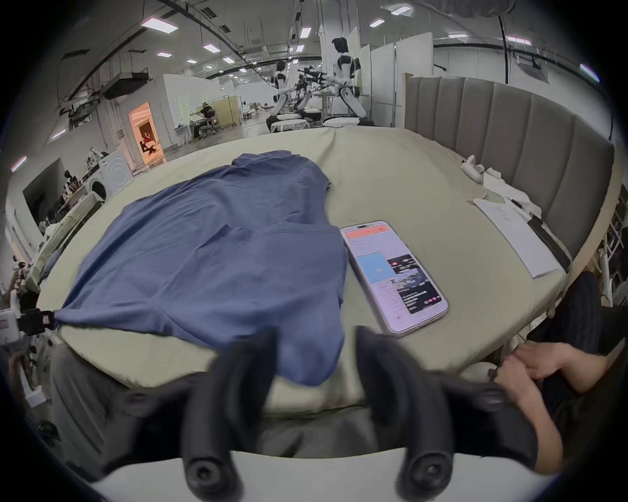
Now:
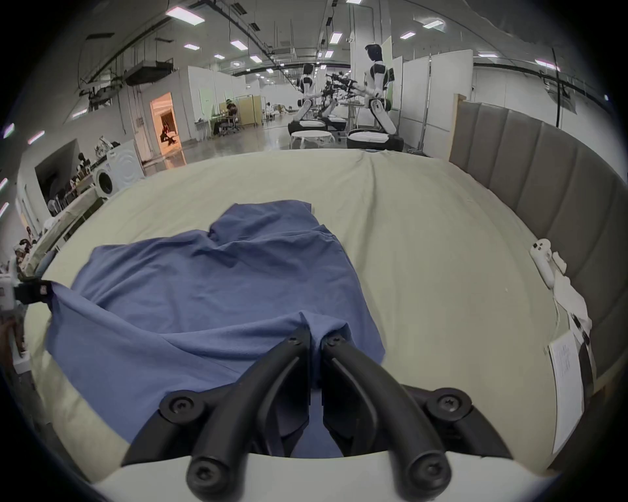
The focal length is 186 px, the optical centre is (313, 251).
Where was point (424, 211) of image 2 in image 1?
[366, 149]
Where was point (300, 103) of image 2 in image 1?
[276, 98]
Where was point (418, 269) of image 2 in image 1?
[354, 165]
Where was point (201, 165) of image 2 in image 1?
[202, 152]
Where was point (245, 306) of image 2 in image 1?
[259, 183]
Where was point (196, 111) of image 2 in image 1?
[175, 118]
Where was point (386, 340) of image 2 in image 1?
[333, 183]
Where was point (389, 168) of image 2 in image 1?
[348, 134]
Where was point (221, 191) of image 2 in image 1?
[228, 157]
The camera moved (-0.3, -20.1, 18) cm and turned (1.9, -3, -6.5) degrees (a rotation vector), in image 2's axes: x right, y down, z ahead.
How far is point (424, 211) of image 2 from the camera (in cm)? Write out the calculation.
In image 1: (366, 149)
Lens distortion: too large to triangulate
Depth by eye: about 34.1 cm
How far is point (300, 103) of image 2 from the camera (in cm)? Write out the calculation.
In image 1: (276, 98)
Lens distortion: too large to triangulate
Depth by eye: about 287.4 cm
